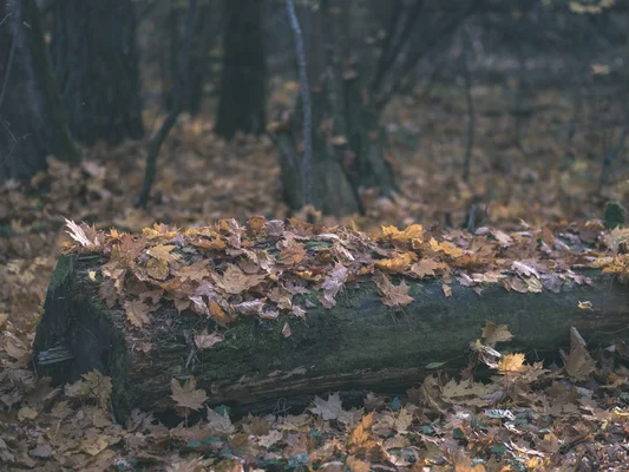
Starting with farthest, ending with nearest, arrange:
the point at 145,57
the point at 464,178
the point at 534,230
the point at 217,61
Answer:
the point at 145,57, the point at 217,61, the point at 464,178, the point at 534,230

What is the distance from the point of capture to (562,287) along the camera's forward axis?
419 cm

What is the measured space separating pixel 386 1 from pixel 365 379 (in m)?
9.00

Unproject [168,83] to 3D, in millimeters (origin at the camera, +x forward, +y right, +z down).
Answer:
(11916, -2330, -2434)

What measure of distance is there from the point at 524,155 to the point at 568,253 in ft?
20.9

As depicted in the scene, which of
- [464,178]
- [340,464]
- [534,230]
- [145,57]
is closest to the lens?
[340,464]

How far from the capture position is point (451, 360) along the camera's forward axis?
155 inches

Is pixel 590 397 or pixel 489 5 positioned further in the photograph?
pixel 489 5

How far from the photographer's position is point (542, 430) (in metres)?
3.63

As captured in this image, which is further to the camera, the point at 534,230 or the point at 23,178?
the point at 23,178

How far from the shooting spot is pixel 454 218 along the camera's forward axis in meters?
7.15

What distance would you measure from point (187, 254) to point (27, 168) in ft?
11.6

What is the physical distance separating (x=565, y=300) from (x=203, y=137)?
6583 millimetres

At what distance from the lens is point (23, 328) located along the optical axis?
4290 mm

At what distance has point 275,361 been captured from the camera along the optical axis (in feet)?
11.8

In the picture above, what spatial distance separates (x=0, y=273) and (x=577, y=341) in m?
3.86

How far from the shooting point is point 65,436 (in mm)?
3409

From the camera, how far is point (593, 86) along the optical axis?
43.9 ft

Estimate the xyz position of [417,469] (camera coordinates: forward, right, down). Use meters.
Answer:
(3.19, 0.44, 0.99)

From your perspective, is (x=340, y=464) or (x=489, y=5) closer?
(x=340, y=464)

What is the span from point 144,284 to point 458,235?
2.11m

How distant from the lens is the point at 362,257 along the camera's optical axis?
4035 millimetres

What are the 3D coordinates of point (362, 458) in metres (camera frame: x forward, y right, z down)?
(3.32, 0.21, 0.99)
